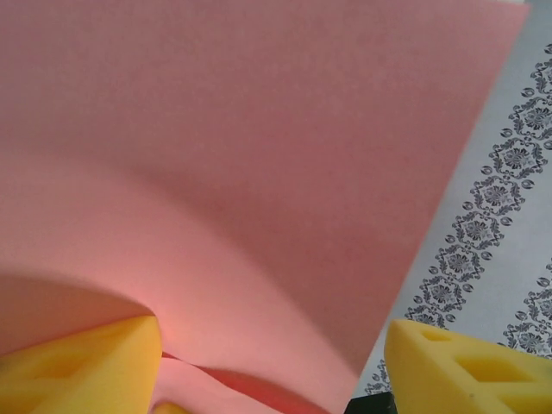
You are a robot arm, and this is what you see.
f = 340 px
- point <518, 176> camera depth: 49.6 cm
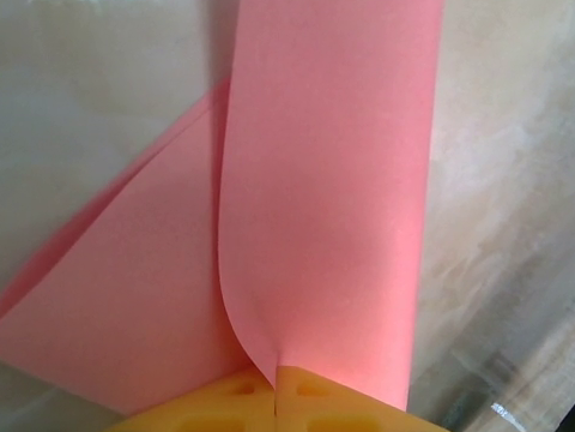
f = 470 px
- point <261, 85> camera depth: 6.3 cm
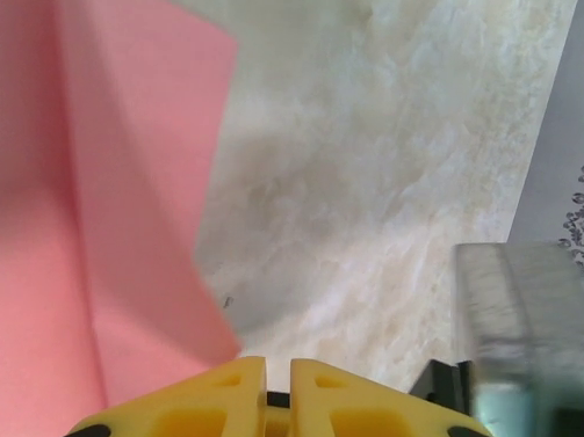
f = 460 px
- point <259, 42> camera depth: 15.6 cm
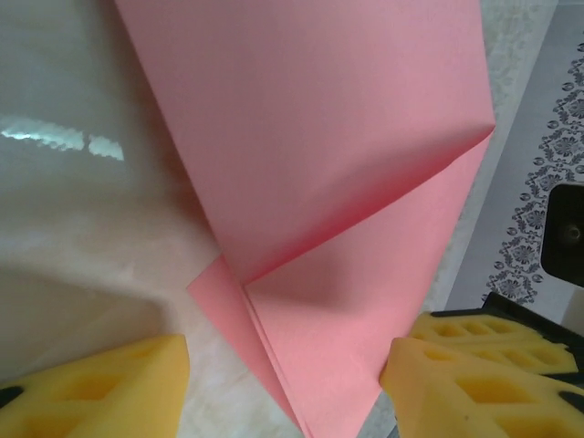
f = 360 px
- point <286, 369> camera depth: 9.3 cm
